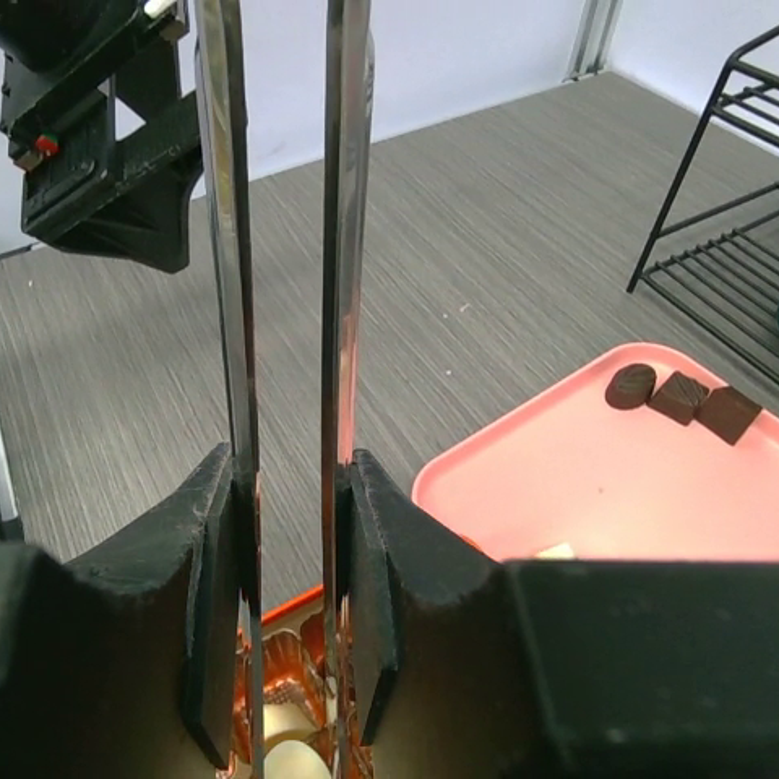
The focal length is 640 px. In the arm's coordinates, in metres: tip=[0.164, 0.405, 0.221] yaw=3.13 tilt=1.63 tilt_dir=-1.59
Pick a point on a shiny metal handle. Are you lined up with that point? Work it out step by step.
Shiny metal handle: at (218, 55)
Going straight down, the gripper lands at: (327, 714)
Error right in the image ≈ -0.002 m
Error up in the image ≈ -0.011 m, after correcting for the viewing angle (in raw pixels, the point is above the landing spot)
Image right, in the arm's axes = (cos(yaw), sin(yaw)) = (cos(3.13), sin(3.13)) = (-1.000, 0.012)
Image up, in the arm's axes = (-sin(yaw), cos(yaw)) = (-0.012, -1.000)
Move = error right × image right + error up × image up = -0.002 × (-1.000, 0.012) + (-0.011) × (-0.012, -1.000) = (0.002, 0.011) m
Goal = tip + move = (0.164, 0.405) + (0.002, 0.011) = (0.166, 0.416) m
Length of the move = √(0.002² + 0.011²) = 0.011 m
Lined up (within 0.02 m)? 0.011 < 0.02, so yes
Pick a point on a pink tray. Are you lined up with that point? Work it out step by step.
Pink tray: at (625, 486)
Going straight down, the gripper lands at: (327, 714)
Error right in the image ≈ 0.174 m
Error up in the image ≈ 0.120 m
Image right, in the arm's axes = (cos(yaw), sin(yaw)) = (cos(3.13), sin(3.13)) = (-1.000, 0.012)
Image up, in the arm's axes = (-sin(yaw), cos(yaw)) = (-0.012, -1.000)
Move = error right × image right + error up × image up = 0.174 × (-1.000, 0.012) + 0.120 × (-0.012, -1.000) = (-0.175, -0.118) m
Goal = tip + move = (0.164, 0.405) + (-0.175, -0.118) = (-0.011, 0.287) m
Length of the move = √((-0.175)² + (-0.118)²) = 0.211 m
Lined up (within 0.02 m)? 0.211 ≥ 0.02, so no
